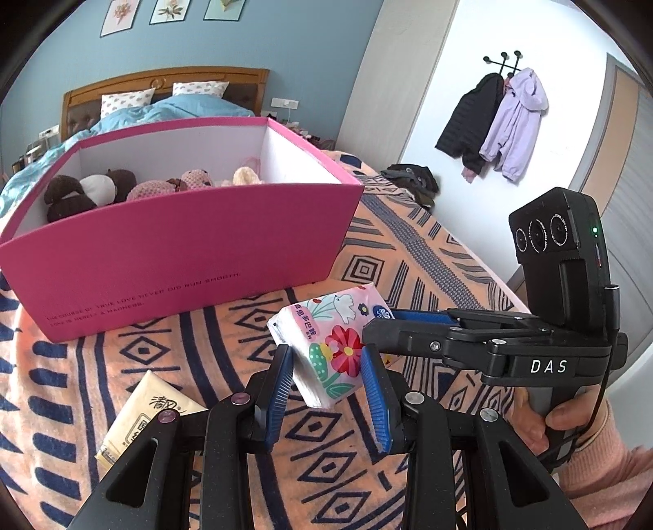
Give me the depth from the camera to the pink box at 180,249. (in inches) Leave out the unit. 5.5
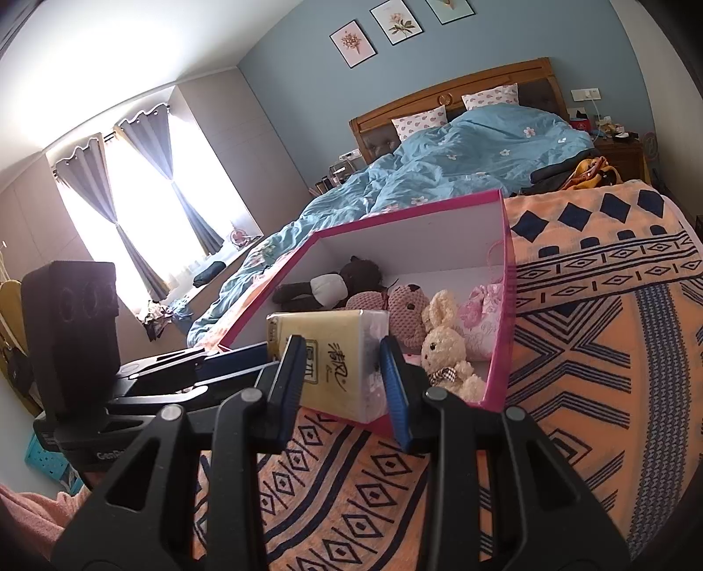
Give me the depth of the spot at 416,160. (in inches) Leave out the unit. 45.5
